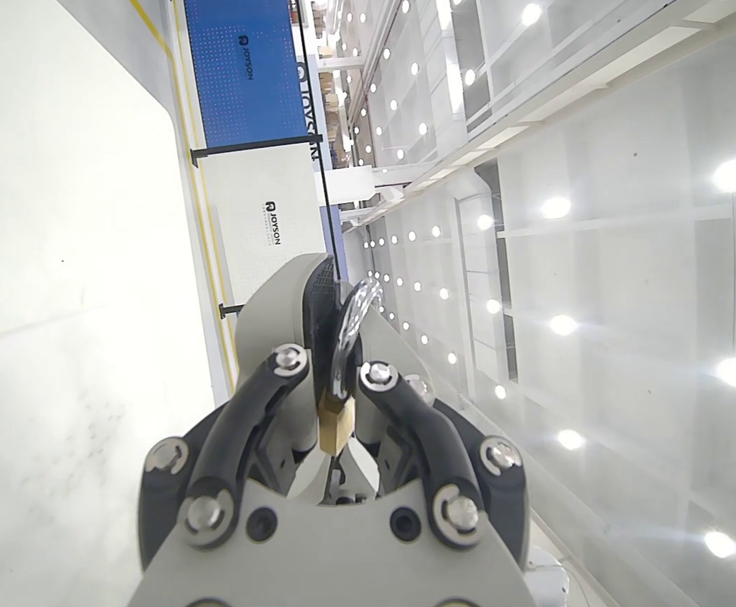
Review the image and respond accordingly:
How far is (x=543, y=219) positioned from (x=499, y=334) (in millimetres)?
2135

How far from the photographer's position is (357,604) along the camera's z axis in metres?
0.052

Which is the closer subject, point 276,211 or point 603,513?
point 276,211

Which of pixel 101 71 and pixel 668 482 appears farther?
pixel 668 482

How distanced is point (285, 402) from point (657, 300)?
17.788 feet

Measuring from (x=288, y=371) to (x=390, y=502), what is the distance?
0.041 metres

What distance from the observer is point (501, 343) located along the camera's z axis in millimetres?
6356

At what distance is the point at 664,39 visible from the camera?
10.806ft

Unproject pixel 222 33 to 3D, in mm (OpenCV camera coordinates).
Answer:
(-1207, -2255, 2567)

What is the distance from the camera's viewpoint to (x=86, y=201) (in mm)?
308

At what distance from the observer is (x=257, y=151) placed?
2.773 meters

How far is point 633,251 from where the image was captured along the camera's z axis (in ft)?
14.303

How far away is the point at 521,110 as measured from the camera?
185.48 inches

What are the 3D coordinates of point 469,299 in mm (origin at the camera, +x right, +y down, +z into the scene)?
(2030, -81, 6946)

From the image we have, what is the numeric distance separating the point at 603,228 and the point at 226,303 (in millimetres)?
4841

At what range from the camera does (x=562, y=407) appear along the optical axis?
5.426m

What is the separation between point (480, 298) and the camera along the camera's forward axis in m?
6.734

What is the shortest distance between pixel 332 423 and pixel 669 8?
509.0 cm

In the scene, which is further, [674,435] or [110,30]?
[674,435]

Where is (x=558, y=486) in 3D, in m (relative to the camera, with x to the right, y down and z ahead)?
(3.028, 2.919, 5.561)

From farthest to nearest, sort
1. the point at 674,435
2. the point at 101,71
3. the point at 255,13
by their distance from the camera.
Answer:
1. the point at 674,435
2. the point at 255,13
3. the point at 101,71

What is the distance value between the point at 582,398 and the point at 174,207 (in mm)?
5968

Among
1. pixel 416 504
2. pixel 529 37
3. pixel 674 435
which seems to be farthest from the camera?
pixel 529 37
